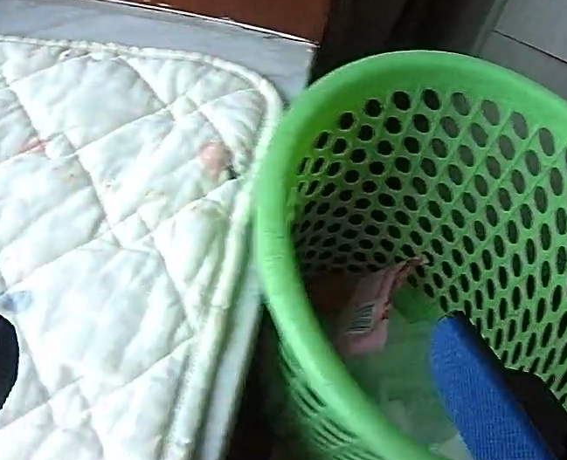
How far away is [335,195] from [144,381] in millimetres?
187

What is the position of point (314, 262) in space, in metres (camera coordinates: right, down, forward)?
(0.024, 0.026, 0.427)

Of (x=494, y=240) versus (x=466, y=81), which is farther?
(x=494, y=240)

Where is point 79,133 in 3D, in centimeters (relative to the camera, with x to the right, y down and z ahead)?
(-11.9, -5.6, 29.5)

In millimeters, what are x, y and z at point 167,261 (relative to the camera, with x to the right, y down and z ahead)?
(-57, 16, 263)

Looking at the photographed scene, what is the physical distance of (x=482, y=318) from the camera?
43.8 centimetres

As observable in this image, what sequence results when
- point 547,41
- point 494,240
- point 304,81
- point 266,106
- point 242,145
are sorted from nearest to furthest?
point 242,145 → point 266,106 → point 304,81 → point 494,240 → point 547,41

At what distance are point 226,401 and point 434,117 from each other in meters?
0.222

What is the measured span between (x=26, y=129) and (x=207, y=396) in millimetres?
187

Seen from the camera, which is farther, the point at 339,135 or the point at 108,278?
the point at 339,135

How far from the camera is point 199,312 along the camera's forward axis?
0.253 meters

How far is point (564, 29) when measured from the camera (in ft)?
1.792

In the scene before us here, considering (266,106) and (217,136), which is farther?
(266,106)

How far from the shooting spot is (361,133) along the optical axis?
1.063 feet

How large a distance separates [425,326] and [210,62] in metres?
0.299

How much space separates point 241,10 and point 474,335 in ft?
1.074

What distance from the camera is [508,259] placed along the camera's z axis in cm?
40.2

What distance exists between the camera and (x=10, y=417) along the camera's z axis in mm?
208

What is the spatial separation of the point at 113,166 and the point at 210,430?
0.152 meters

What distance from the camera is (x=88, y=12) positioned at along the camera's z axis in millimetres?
364

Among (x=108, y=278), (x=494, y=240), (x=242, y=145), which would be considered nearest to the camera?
(x=108, y=278)

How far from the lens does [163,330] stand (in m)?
0.245

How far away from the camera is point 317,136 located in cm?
27.7
